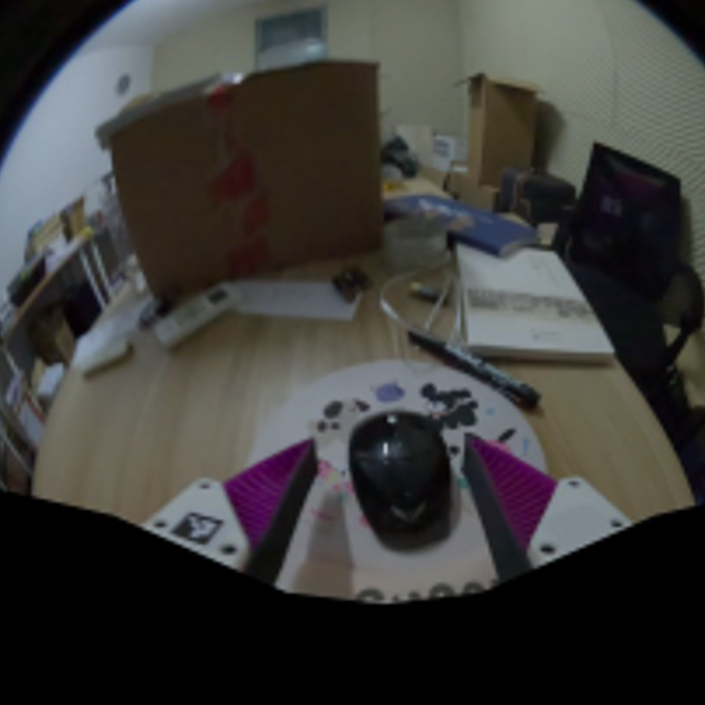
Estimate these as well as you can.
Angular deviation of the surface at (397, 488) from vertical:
65 degrees
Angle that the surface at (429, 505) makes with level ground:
61 degrees
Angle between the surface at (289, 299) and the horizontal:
1 degree
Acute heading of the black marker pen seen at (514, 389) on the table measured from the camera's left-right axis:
47 degrees
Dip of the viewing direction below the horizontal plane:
44 degrees
